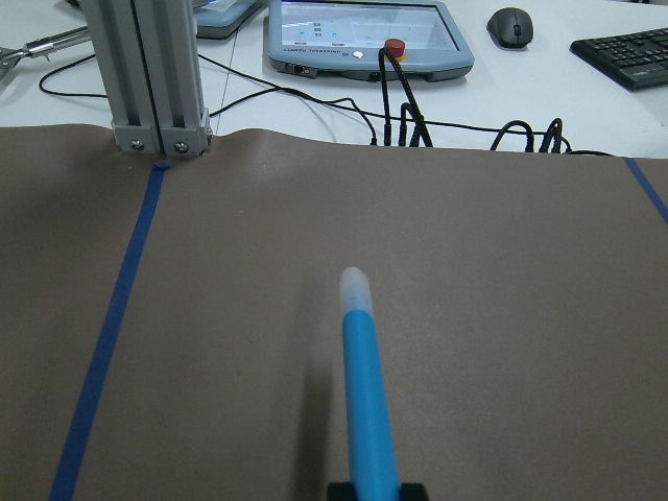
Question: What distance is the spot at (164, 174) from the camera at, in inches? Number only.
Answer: 14.3

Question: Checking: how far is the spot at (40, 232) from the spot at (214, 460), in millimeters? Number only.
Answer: 196

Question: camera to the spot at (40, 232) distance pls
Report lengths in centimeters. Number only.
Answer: 31.5

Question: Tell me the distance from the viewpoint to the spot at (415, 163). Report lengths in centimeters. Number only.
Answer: 40.2

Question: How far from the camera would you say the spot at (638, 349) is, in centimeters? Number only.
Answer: 29.6

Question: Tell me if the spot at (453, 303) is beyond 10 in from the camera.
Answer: Yes

